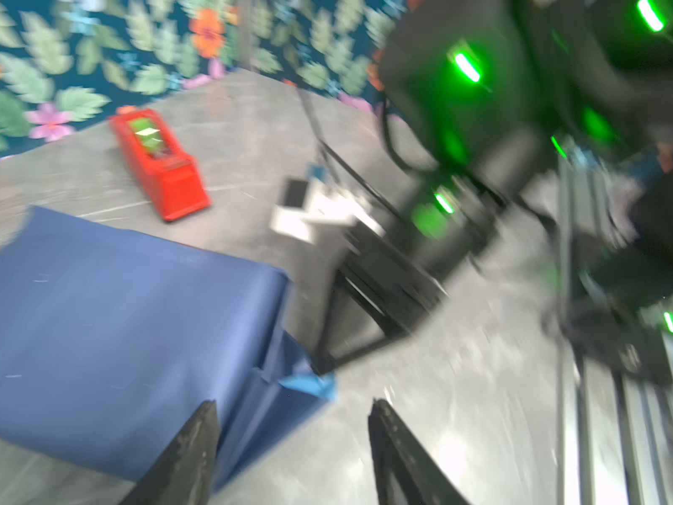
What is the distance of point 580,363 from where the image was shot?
302 mm

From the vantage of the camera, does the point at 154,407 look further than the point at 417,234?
No

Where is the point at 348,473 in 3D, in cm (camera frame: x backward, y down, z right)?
(-20.4, 14.7, 0.7)

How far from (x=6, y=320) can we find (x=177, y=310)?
0.102 m

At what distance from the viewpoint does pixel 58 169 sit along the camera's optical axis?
34.6 centimetres

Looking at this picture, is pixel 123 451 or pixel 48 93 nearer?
pixel 123 451

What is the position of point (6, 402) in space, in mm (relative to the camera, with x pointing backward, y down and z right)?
(-123, 74, -173)

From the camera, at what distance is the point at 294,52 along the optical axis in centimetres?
67.7

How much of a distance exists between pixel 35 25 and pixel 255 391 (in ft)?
1.900

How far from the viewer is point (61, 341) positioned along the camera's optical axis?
145mm

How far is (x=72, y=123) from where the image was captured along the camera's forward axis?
16.91 inches

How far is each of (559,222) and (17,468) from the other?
0.628 metres

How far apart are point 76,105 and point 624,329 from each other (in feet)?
2.548

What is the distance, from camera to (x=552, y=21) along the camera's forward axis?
0.446 feet

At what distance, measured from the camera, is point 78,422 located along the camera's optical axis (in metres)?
0.125

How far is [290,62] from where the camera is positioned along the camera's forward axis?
2.279ft

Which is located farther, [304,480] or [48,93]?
[48,93]

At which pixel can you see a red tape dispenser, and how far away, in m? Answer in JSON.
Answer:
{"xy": [161, 166], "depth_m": 0.282}
